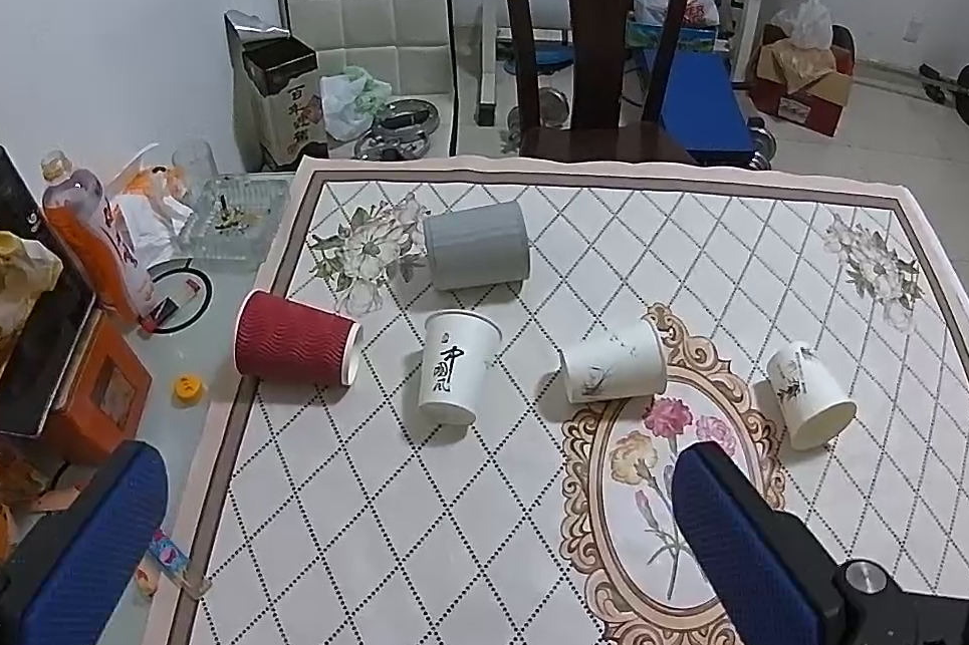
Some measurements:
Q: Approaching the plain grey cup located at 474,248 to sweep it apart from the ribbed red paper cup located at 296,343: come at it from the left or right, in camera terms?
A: left
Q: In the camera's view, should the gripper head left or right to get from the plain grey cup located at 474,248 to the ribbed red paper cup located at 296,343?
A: left
